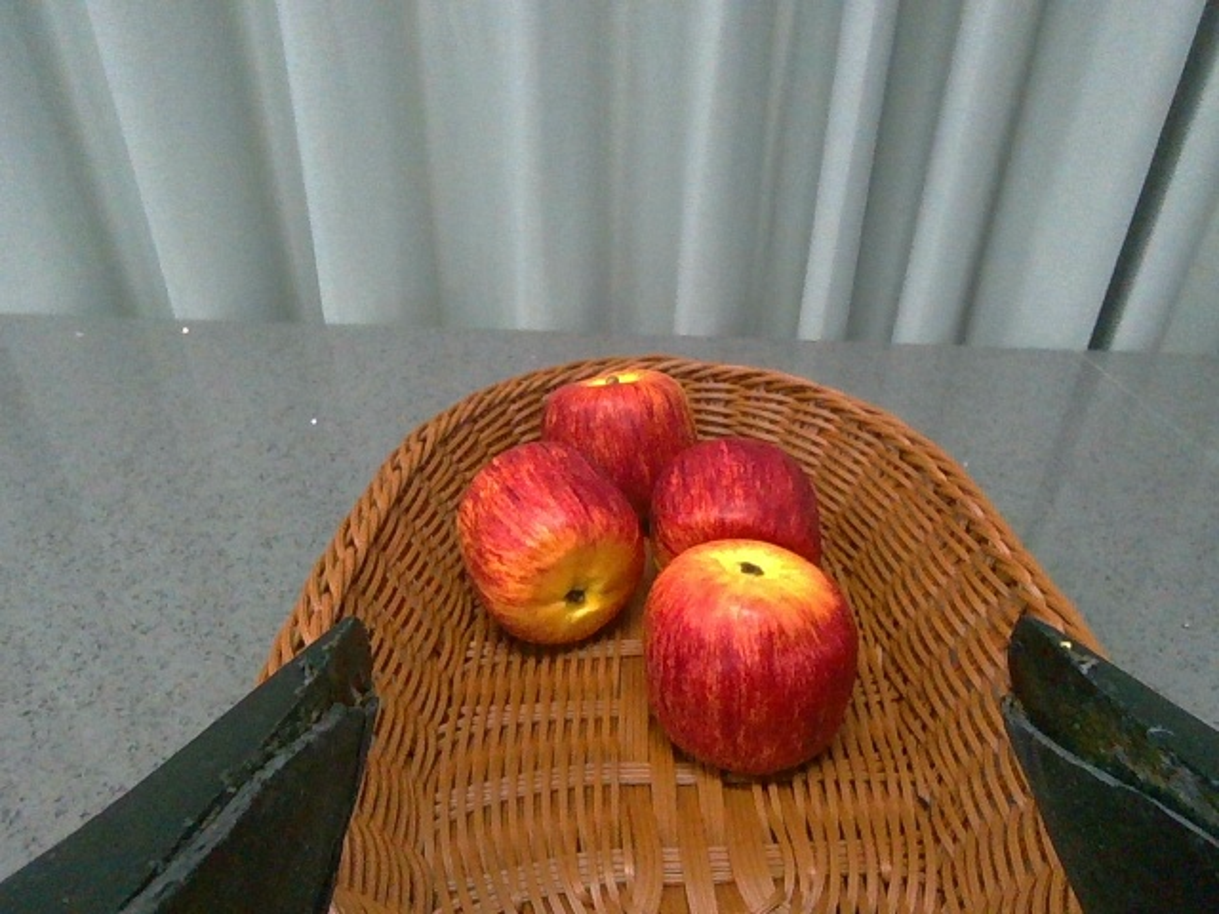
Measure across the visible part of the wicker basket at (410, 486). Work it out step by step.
Physical span ≈ 23.6 cm
Opposite edges: (279, 634), (1090, 634)
Span in pixels = 1090 - 279 = 811 px
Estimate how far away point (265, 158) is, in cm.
61.8
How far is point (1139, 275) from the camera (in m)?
0.593
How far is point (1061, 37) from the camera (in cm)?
53.7
